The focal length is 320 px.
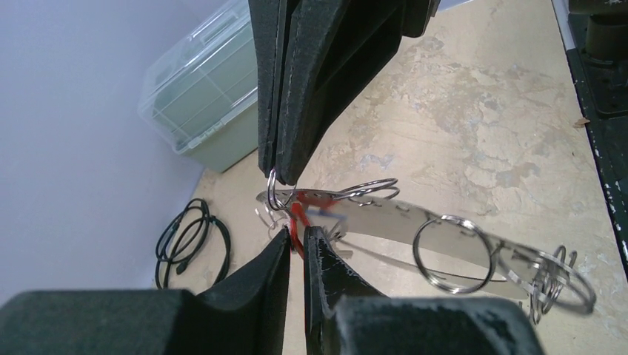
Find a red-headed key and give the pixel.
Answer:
(298,216)

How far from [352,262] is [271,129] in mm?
353

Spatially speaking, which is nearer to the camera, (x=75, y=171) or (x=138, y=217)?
(x=75, y=171)

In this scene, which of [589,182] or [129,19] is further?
[129,19]

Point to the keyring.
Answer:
(437,222)

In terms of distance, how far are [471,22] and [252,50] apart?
0.393 m

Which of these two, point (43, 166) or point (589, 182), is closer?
point (589, 182)

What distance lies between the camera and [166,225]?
2.305 ft

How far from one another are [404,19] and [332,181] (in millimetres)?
404

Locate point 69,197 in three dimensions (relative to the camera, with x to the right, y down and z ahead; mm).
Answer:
(-442, 30, 559)

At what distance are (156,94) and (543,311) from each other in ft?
2.085

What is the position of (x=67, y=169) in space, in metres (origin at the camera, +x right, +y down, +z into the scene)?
(-0.448, -0.019, 0.559)

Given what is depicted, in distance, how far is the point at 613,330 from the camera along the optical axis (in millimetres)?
273

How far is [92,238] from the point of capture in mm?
581

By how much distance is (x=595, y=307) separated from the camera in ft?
0.940

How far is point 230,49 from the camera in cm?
53.1

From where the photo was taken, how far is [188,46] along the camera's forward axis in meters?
0.613

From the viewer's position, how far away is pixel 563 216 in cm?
33.7

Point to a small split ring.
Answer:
(271,193)

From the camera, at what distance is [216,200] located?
66.8cm
